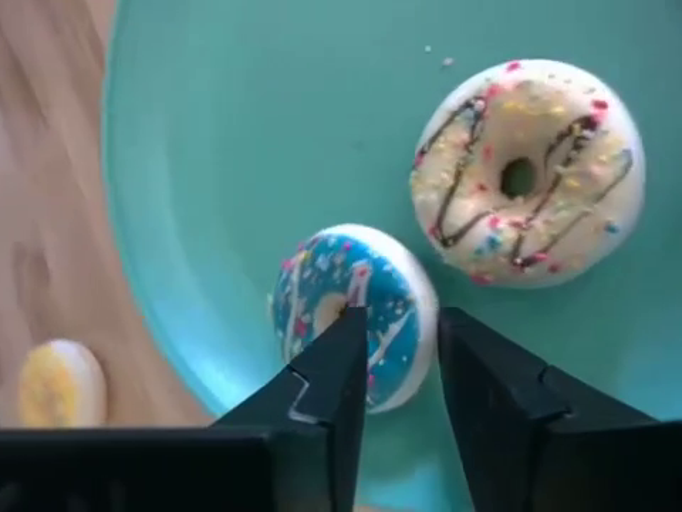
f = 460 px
Does the cream sprinkled donut at x=529, y=171 lie beyond 5 in of the camera? Reply YES or NO.
NO
How far is pixel x=54, y=418 from where the picture was taken? In inches, please. Number only.
8.1
I want to know how far pixel x=370, y=380 is from the camera. In inches, please. Number only.
4.4
The tiny blue donut at x=391, y=300 is further than pixel x=347, y=448 by how much? In inches, please. Number only.
1.5
what depth is pixel x=19, y=182 at
In inches, please. Number only.
9.8
which one closer to camera, pixel x=219, y=39 or pixel x=451, y=224?
pixel x=451, y=224
What is the true 3D distance from pixel x=370, y=380 to the tiny blue donut at x=391, y=300? In inches, please. Number only.
0.8
Say how far the cream sprinkled donut at x=529, y=171 is from pixel x=54, y=418. In inches, please. Number only.
8.5
